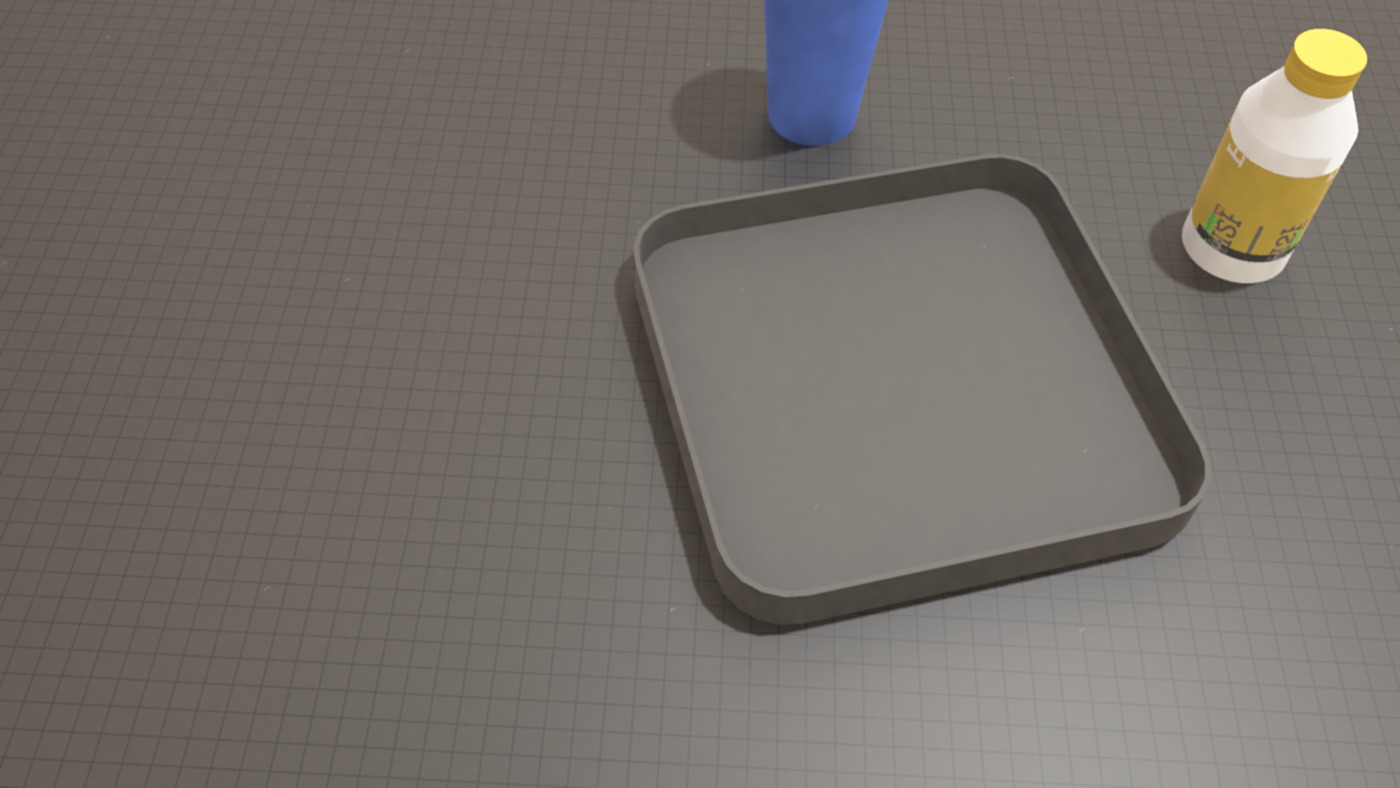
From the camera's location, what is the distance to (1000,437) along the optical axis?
60.6cm

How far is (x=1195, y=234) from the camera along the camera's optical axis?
0.67m

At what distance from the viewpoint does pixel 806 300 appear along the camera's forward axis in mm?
650

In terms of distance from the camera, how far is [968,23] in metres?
0.78

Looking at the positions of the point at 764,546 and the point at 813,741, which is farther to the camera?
the point at 764,546

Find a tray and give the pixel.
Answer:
[907,387]

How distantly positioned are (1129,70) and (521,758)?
1.650ft

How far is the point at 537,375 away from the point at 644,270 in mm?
78

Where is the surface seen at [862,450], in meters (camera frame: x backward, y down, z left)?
(-0.600, 0.025, -0.072)

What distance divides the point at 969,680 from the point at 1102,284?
0.21 meters

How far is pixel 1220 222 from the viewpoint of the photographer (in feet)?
2.12

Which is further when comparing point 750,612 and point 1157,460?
point 1157,460

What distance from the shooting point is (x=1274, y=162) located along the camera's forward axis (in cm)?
60.5

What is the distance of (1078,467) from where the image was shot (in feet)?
1.96

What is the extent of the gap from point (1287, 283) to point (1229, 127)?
91 mm

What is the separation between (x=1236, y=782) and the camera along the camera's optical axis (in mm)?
518

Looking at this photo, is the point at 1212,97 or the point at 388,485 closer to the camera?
the point at 388,485

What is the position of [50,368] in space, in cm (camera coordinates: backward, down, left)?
(-62.2, -1.2, 29.8)
